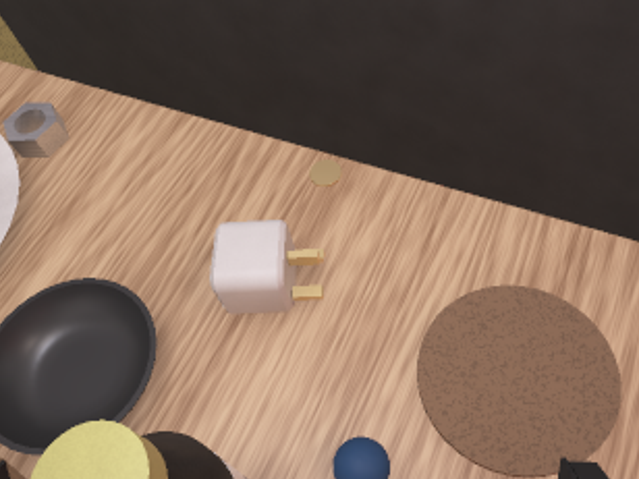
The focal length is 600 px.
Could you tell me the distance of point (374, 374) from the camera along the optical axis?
29.1 centimetres

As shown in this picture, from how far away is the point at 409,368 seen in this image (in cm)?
29.0

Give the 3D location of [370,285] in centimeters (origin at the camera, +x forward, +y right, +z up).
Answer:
(31.7, 2.7, -2.4)

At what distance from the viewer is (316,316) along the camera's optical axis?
312 mm

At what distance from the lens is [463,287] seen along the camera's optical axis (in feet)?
1.014

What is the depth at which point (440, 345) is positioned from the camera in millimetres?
290

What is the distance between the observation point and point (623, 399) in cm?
26.9

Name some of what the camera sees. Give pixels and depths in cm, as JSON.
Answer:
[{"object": "ball", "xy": [362, 467], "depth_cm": 24.5}, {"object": "charger", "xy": [260, 268], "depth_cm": 28.6}, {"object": "coaster", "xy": [517, 380], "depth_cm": 27.6}, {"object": "nut", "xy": [40, 139], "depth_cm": 38.6}, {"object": "coin", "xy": [324, 173], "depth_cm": 35.8}, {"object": "bowl", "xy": [65, 363], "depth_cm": 31.2}]

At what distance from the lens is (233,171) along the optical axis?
371 mm

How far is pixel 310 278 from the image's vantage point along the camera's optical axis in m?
0.324
